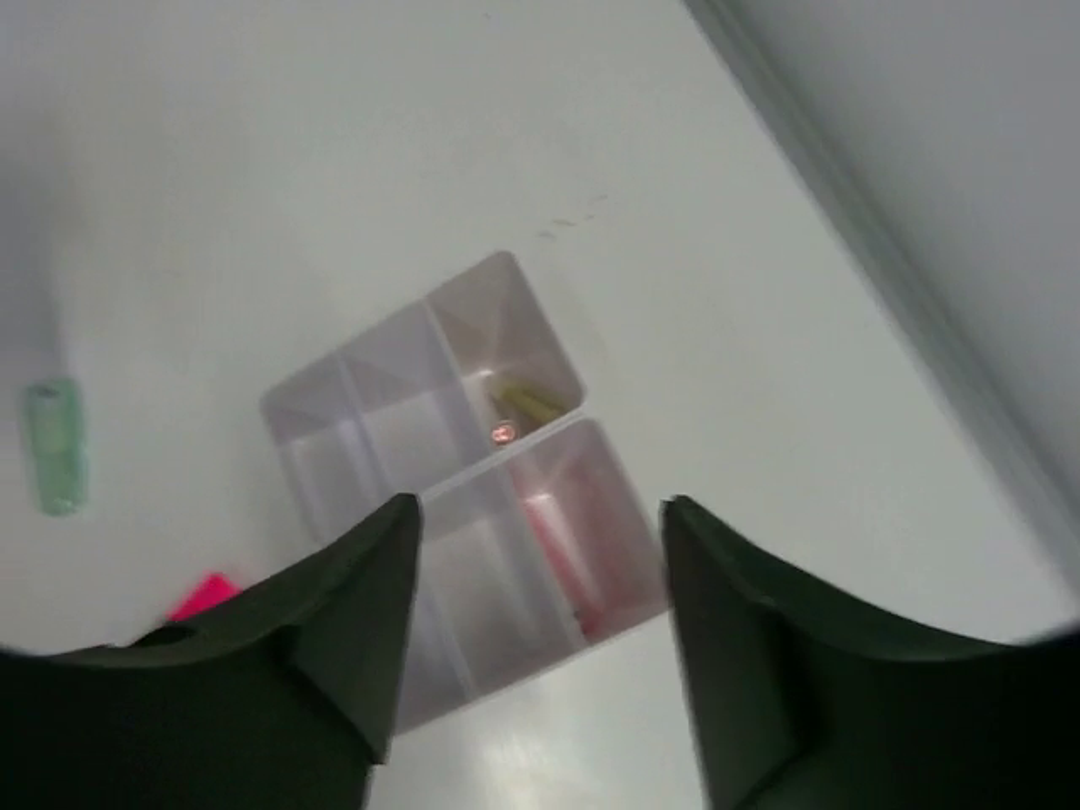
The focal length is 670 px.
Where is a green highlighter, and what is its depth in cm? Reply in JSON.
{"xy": [51, 404], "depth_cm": 39.1}
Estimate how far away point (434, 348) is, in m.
0.350
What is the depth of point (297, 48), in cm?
52.6
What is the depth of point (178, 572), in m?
0.378
